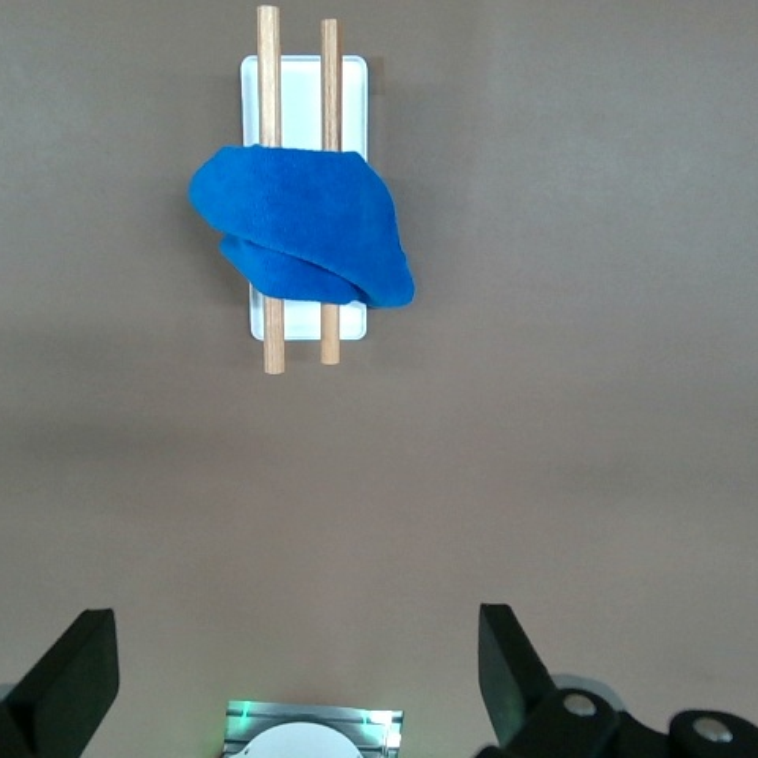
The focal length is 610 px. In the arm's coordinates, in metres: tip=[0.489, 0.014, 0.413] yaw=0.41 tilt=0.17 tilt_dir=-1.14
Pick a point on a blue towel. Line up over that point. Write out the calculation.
Blue towel: pixel (305, 217)
Where the gripper would land: (323, 360)
Gap right in the image: about -0.008 m
Gap up in the image: about 0.106 m
Image right, in the arm's axes = (cos(yaw), sin(yaw)) = (cos(0.41), sin(0.41)) = (0.917, 0.399)
Image up, in the arm's axes = (-sin(yaw), cos(yaw)) = (-0.399, 0.917)
Move = gap right * image right + gap up * image up = -0.008 * (0.917, 0.399) + 0.106 * (-0.399, 0.917) = (-0.050, 0.094) m
Goal = tip + move = (0.489, 0.014) + (-0.050, 0.094) = (0.439, 0.108) m
Length of the move = sqrt((-0.050)^2 + 0.094^2) = 0.106 m
Lined up already (within 0.02 m)? 0.106 >= 0.02, so no
